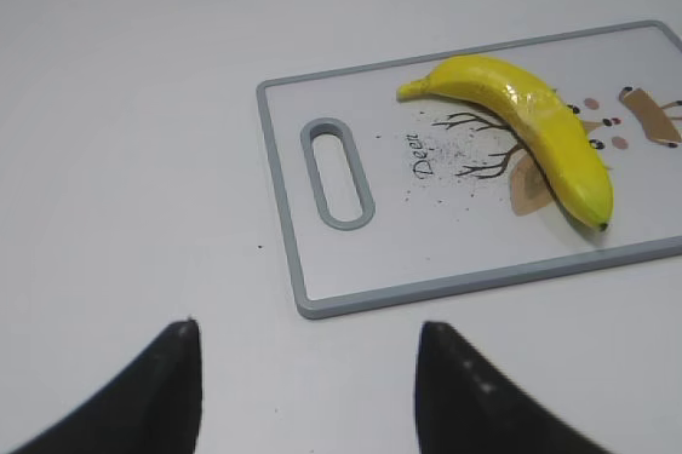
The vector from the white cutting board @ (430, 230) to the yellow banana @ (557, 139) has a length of 10.8 cm.
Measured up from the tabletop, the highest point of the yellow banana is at 3.6 cm.
